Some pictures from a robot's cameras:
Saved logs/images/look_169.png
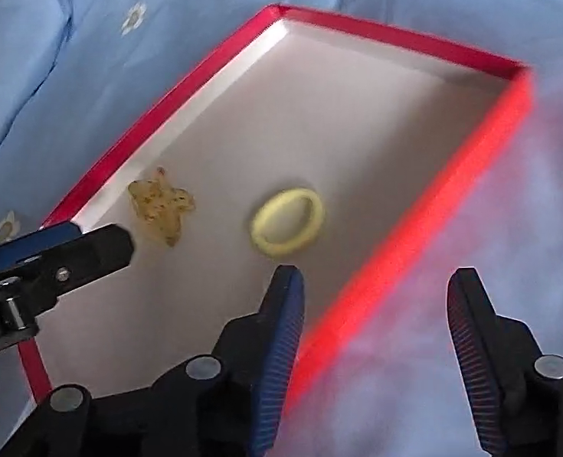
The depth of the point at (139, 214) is 10.5 inches.
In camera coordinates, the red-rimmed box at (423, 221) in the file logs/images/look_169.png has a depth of 7.1 inches.
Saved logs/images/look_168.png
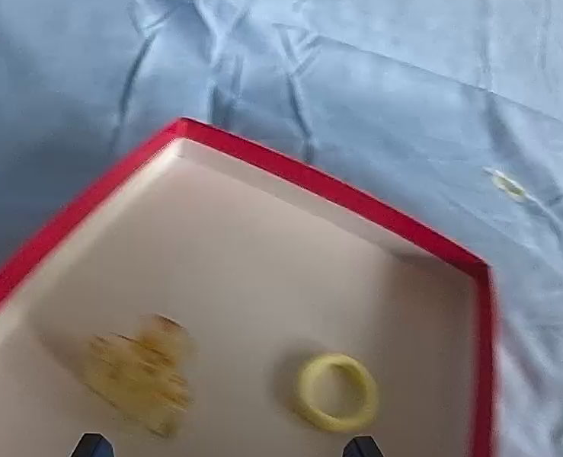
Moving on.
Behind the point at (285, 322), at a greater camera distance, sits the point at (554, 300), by 2.8 inches.
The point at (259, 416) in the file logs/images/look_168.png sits 7.0 inches from the camera.
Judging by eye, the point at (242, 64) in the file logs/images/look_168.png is 15.3 inches from the camera.
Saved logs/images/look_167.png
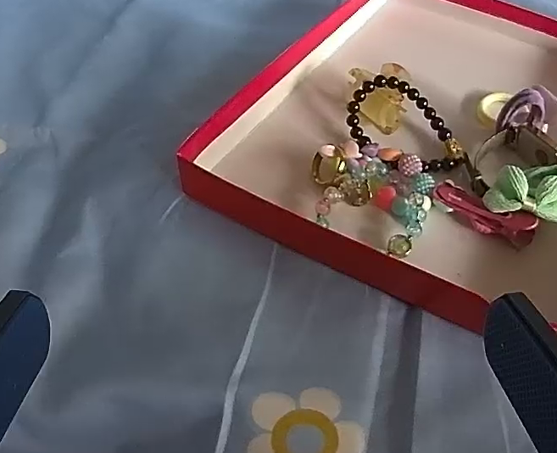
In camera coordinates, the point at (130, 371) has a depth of 8.9 inches.
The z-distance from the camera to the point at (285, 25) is 16.9 inches.
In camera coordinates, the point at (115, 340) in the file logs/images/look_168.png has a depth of 6.2 inches.
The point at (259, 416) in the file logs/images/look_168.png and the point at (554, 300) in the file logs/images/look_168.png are 9.3 inches apart.
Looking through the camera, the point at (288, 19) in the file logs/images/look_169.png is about 12.9 inches away.
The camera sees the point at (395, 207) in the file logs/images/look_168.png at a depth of 12.1 inches.
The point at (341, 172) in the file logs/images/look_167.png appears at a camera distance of 10.9 inches.
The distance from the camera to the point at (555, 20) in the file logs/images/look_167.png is 14.2 inches.
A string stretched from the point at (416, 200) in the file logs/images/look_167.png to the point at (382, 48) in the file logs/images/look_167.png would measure 6.6 inches.
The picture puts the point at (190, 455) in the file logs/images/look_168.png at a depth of 6.2 inches.
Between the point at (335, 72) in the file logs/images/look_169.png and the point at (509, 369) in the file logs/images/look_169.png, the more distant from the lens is the point at (335, 72) in the file logs/images/look_169.png.
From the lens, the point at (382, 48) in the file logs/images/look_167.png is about 14.8 inches away.
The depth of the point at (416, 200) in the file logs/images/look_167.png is 10.3 inches.
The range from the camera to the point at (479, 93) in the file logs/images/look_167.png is 13.4 inches.
